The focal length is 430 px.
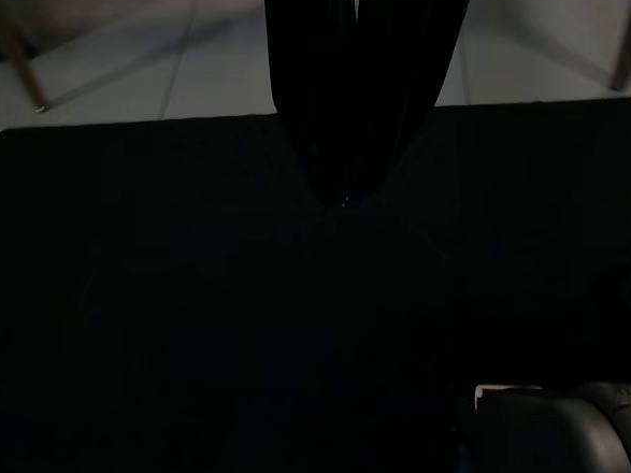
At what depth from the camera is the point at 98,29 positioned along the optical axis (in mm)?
852

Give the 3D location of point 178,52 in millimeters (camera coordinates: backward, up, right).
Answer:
(-807, 348, -258)

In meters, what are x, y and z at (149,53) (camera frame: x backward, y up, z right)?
(-0.813, 0.350, -0.316)

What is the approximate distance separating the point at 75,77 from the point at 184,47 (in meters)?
0.213

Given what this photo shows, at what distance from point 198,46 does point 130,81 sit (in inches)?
5.56

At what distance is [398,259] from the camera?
1.679ft

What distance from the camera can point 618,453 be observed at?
21.1cm

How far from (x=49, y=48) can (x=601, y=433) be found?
1034mm

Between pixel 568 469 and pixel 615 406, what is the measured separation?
4.4 cm

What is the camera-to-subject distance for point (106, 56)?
81.7 cm

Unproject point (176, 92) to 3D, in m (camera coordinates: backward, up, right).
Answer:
(-0.761, 0.256, -0.248)

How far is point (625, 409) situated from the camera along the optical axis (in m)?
0.229

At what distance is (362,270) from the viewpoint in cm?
51.1

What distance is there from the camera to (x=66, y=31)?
0.857 m

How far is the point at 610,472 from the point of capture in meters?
0.207

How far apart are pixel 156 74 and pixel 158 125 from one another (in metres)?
0.168

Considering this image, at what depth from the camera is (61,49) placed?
0.835 m
